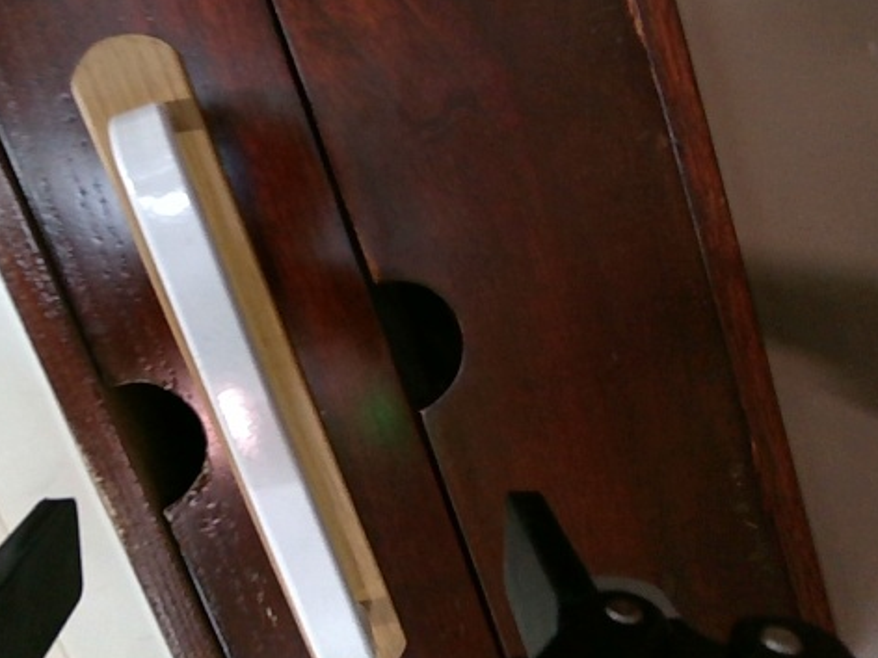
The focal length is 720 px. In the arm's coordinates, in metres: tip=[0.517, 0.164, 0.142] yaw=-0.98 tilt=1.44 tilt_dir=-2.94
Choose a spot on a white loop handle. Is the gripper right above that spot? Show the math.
White loop handle: at (233, 396)
Where the gripper would land: (867, 241)
Offset right in the image ≈ -0.020 m
Offset up in the image ≈ -0.012 m
Image right, in the arm's axes = (cos(yaw), sin(yaw)) = (cos(-0.98), sin(-0.98)) = (0.557, -0.830)
Image up, in the arm's axes = (-sin(yaw), cos(yaw)) = (0.830, 0.557)
Move = offset right × image right + offset up × image up = -0.020 × (0.557, -0.830) + (-0.012) × (0.830, 0.557) = (-0.021, 0.010) m
Goal = tip + move = (0.517, 0.164) + (-0.021, 0.010) = (0.496, 0.174) m
Distance to move = √((-0.021)² + 0.010²) = 0.023 m
Lined up (within 0.02 m)? 0.023 ≥ 0.02, so no
